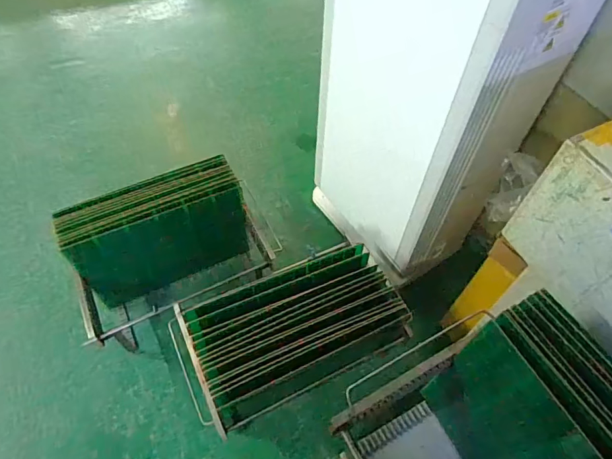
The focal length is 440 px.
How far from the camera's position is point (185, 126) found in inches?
87.20

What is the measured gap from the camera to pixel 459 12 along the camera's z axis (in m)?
0.898

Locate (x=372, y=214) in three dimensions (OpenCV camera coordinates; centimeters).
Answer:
(24.5, -5.4, 159.7)

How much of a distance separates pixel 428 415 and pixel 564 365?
430 millimetres

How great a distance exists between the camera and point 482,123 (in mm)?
1040

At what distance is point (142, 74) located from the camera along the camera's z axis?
7.624ft

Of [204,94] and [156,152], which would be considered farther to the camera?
[204,94]

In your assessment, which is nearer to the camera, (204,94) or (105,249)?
(105,249)

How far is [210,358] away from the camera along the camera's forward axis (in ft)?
4.193

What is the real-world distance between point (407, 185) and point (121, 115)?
1535 mm

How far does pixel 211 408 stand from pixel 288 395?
0.271 m

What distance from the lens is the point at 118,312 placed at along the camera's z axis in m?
1.604

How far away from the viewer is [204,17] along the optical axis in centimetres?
251.4

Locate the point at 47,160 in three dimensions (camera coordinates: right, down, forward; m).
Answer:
(-1.114, -0.301, 1.939)

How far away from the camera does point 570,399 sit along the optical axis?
0.590 metres

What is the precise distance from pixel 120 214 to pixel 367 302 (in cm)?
84.5

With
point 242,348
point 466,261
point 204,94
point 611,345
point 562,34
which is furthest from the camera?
point 204,94

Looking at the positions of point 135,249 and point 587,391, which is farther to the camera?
point 135,249

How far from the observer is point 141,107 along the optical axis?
7.317 ft

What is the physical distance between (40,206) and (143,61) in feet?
3.282

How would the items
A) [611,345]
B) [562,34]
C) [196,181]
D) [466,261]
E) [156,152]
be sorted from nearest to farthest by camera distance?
[611,345], [562,34], [196,181], [466,261], [156,152]

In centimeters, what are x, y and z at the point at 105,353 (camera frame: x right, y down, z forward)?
(-67.6, 41.8, 152.3)

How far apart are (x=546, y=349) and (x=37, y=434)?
148.8 centimetres
